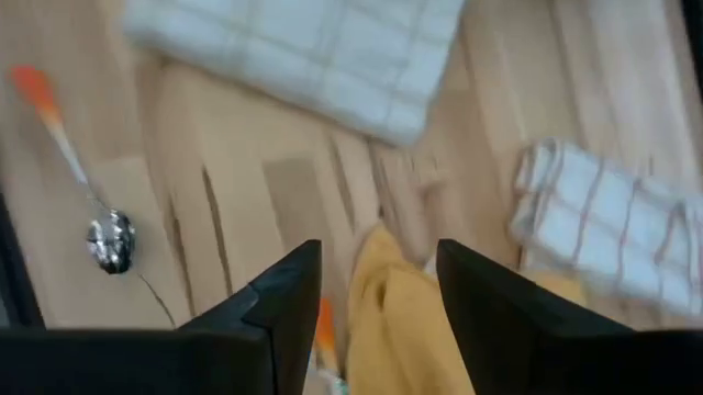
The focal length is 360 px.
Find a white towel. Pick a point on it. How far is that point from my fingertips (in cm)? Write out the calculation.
Where the fingertips would meet: pixel (383, 257), depth: about 10.9 cm
White towel: pixel (609, 228), depth: about 36.3 cm
Ahead = object depth - fingertip depth = 36.3 - 10.9 = 25.4 cm
Right of the fingertips: about 25.6 cm
Down from the fingertips: about 1.5 cm
Distance = sqrt(ahead^2 + right^2 + down^2) = sqrt(25.4^2 + 25.6^2 + 1.5^2) = 36.1 cm
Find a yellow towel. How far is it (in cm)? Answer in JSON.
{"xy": [403, 358], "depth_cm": 28.8}
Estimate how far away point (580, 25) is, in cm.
39.9
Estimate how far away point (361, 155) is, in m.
0.33
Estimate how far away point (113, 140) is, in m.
0.28
